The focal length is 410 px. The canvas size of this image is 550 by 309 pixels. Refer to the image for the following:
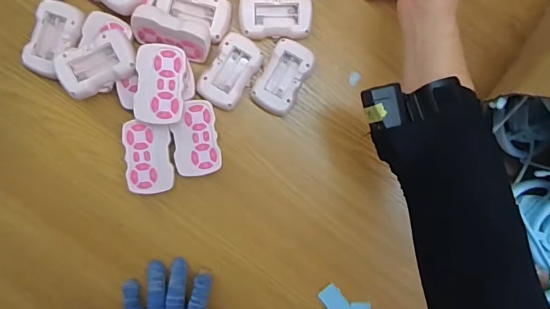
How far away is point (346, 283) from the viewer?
1.758ft

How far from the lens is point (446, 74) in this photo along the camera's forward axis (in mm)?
380

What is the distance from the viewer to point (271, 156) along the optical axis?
512 mm

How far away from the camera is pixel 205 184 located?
51.8cm

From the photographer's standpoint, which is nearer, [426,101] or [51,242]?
[426,101]

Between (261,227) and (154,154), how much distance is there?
0.518 feet

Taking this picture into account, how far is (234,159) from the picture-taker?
0.51 metres

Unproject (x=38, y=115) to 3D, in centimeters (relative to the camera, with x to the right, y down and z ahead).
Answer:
(-28.9, -4.7, 50.5)

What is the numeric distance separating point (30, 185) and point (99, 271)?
0.14 m

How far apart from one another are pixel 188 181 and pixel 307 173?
0.15 metres

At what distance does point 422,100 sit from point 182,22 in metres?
0.27

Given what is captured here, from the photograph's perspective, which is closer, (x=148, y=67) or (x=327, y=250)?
(x=148, y=67)

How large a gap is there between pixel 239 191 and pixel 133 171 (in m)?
0.13

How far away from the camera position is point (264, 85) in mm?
498

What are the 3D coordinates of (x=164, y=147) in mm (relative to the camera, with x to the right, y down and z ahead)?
(-131, -8, 493)

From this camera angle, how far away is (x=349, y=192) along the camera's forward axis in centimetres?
52.8

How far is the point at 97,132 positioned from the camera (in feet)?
1.67

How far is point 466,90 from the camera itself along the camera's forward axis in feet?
1.24

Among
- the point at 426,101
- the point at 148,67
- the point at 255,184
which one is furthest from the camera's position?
the point at 255,184

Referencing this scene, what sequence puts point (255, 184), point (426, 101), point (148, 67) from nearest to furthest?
point (426, 101) → point (148, 67) → point (255, 184)

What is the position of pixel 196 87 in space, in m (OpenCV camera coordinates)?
(-0.094, -0.081, 0.501)

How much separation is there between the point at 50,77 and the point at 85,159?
0.344ft
